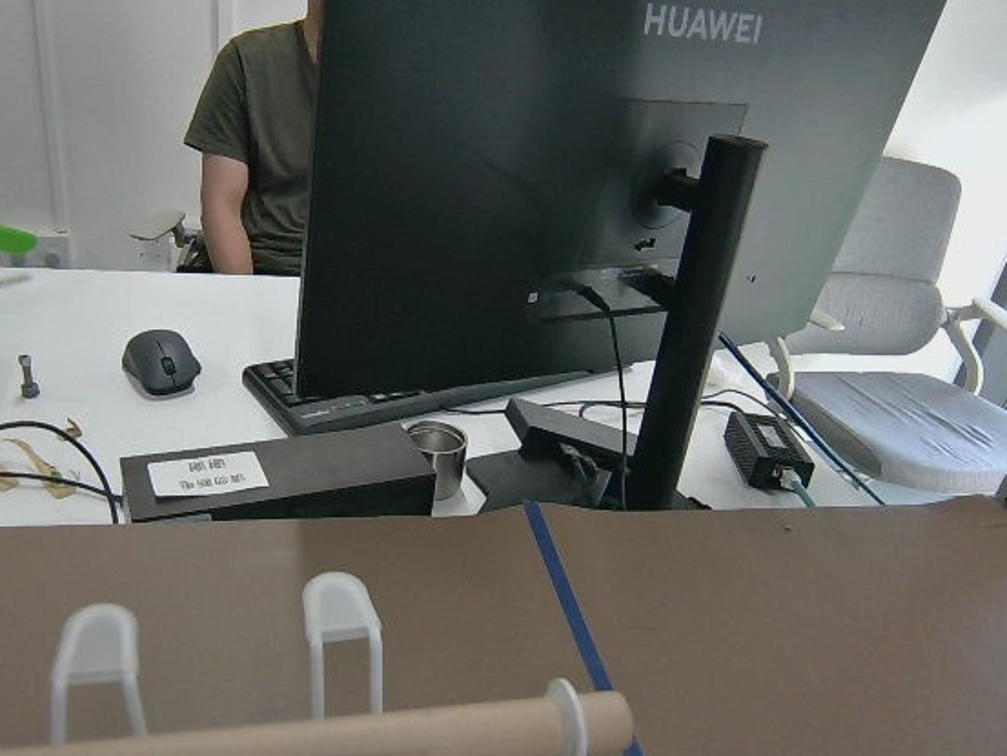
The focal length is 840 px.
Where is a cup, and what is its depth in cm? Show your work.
Position in the image: (443, 441)
Edge pixels: (431, 420), (458, 490)
Span in pixels = √((458 - 431)² + (490 - 420)²) = 75 px
Actual span ≈ 6.6 cm
Depth = focal length × actual span / span in pixels = 840 × 6.6 / 75 = 73.9 cm
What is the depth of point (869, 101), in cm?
68.1
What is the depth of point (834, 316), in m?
1.777
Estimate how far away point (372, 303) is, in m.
0.575
